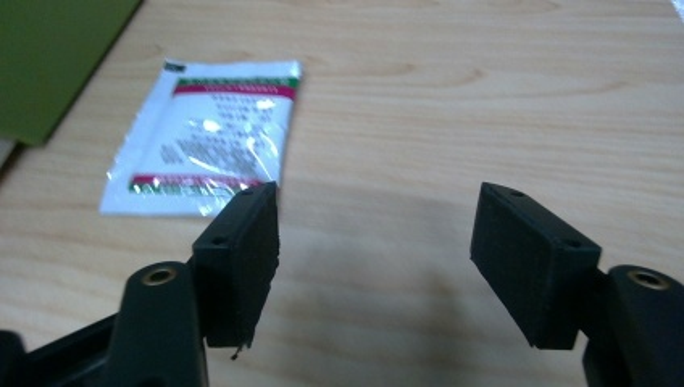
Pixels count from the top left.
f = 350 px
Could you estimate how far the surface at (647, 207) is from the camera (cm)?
13.0 centimeters
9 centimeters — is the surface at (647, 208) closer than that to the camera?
nope
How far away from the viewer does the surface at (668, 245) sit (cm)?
12.3 centimeters
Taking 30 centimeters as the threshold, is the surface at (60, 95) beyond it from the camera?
nope
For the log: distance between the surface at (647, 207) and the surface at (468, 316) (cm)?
8.4 centimeters
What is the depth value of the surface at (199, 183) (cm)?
13.8 centimeters
